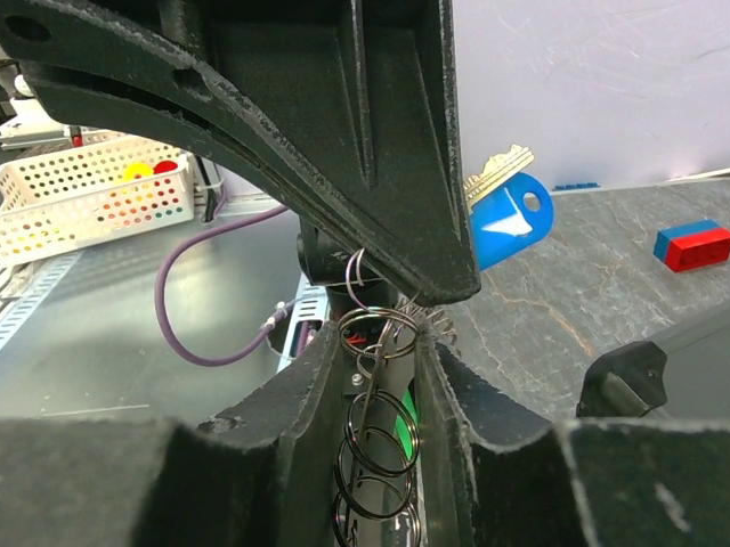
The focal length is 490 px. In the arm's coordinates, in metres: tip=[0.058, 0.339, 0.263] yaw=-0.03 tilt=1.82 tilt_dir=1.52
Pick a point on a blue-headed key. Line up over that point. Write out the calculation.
Blue-headed key: pixel (509, 220)
Going straight down, the gripper lands at: (380, 330)
Offset right in the picture ~ 0.039 m
Offset up in the picture ~ 0.010 m
Picture right, in the arm's axes = (cos(yaw), sin(yaw)) = (cos(-0.03), sin(-0.03)) = (1.000, -0.030)
Picture up, in the arm's axes = (-sin(yaw), cos(yaw)) = (0.030, 1.000)
Move = offset right * picture right + offset up * picture up = 0.039 * (1.000, -0.030) + 0.010 * (0.030, 1.000) = (0.039, 0.009) m
Goal = tip + move = (0.058, 0.339) + (0.039, 0.009) = (0.097, 0.348) m
Length of the move = sqrt(0.039**2 + 0.009**2) = 0.040 m
Lined up to begin with (within 0.02 m)? 0.040 >= 0.02, so no
